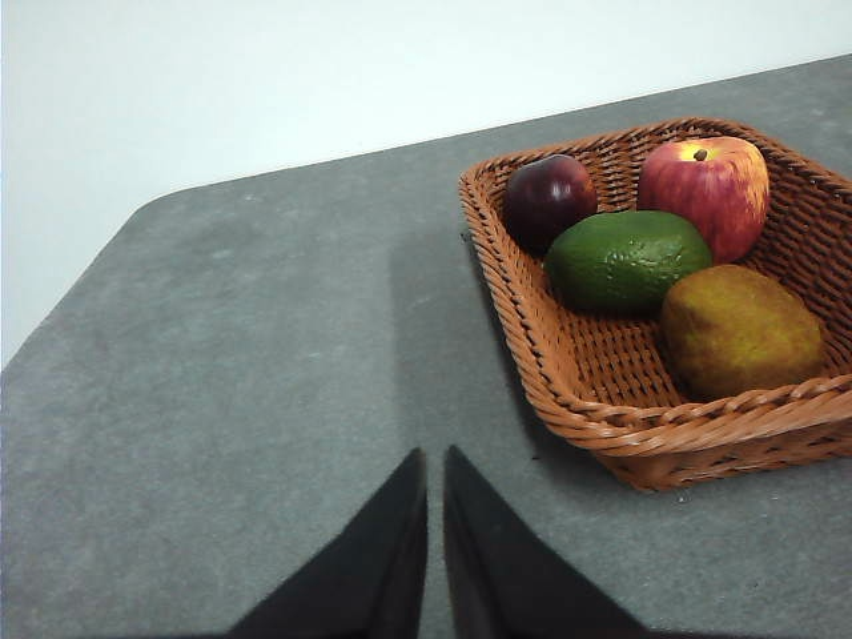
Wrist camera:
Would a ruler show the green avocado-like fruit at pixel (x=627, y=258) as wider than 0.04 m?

Yes.

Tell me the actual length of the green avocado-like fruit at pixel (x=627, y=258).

0.086 m.

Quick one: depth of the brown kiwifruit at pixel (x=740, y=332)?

0.246 m.

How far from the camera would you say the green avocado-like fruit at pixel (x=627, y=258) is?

0.307 m.

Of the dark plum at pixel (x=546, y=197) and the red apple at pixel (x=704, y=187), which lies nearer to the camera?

The red apple.

